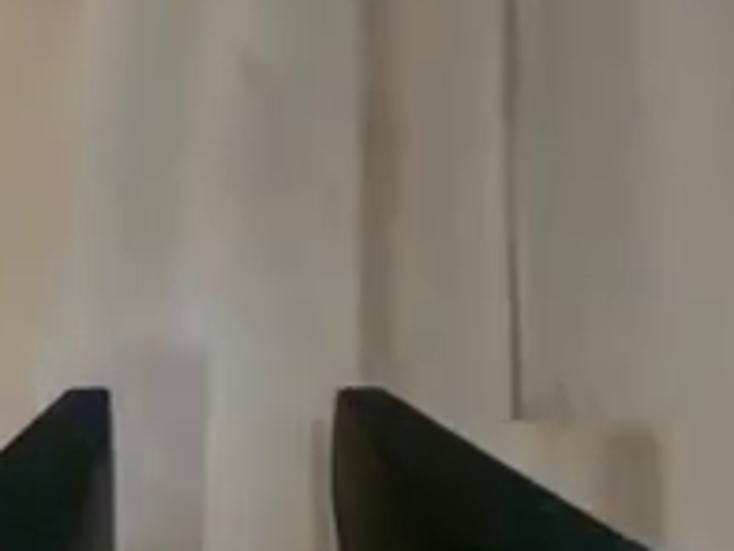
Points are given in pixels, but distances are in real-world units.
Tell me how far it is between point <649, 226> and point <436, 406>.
8.3 centimetres.
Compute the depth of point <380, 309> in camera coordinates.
37.1 centimetres.
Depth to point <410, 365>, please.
36.9 centimetres.
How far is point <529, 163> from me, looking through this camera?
38.3 centimetres.
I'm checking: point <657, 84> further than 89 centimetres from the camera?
No.
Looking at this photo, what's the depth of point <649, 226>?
38.2 centimetres.
